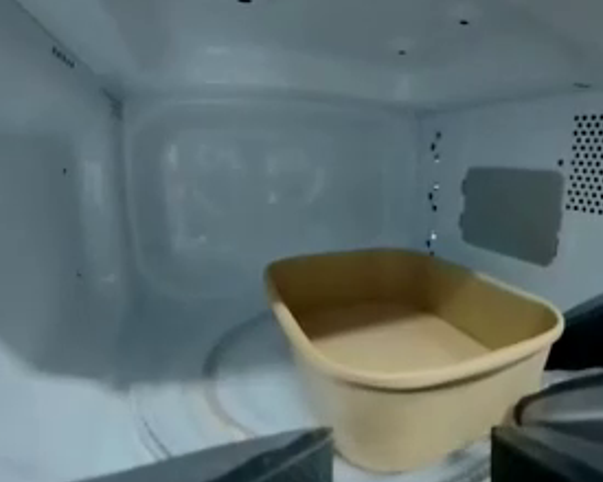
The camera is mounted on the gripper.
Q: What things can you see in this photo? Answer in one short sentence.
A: I can see an open tan container, a turntable, the inside walls of a microwave, and dark gripper parts at the bottom edge.
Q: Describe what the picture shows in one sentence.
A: The picture shows an empty tan container with rounded corners sitting inside a microwave, with dark gripper fingers in the foreground.
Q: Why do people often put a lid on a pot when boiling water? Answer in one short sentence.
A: A lid keeps heat in, so the water boils faster.
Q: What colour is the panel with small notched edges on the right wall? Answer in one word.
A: Grey
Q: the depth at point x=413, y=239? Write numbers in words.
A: Thirty-six centimetres
